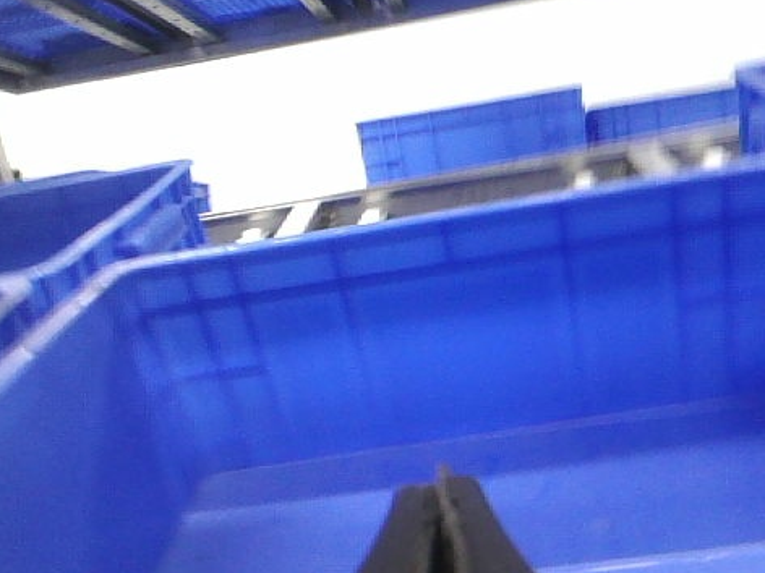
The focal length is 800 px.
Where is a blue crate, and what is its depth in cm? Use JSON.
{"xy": [495, 131], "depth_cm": 150.3}
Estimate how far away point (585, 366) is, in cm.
51.4
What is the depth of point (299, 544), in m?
0.478
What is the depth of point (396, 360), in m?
0.517
